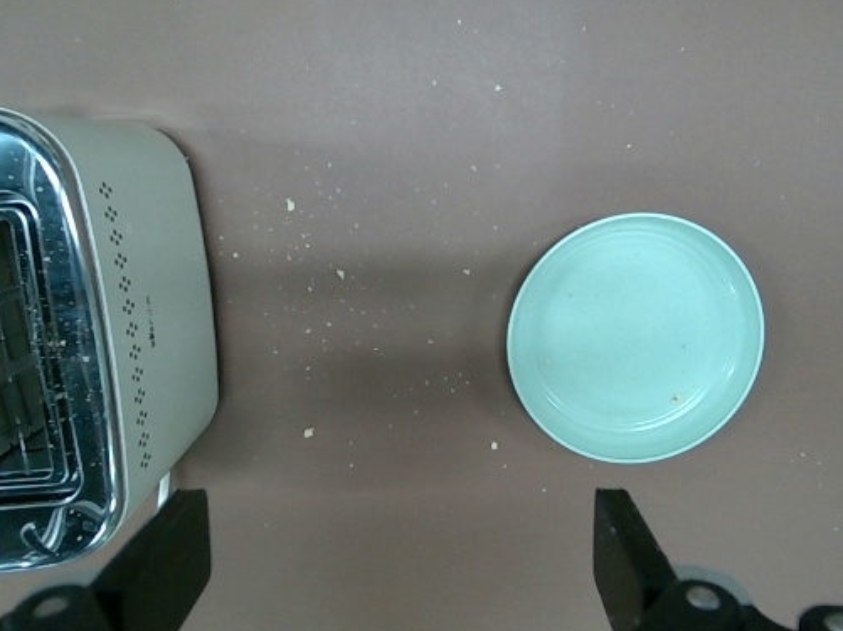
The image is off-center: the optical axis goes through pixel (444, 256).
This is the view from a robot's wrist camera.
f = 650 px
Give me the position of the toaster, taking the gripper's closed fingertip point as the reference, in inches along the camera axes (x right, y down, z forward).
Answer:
[-7.2, -2.8, 6.2]
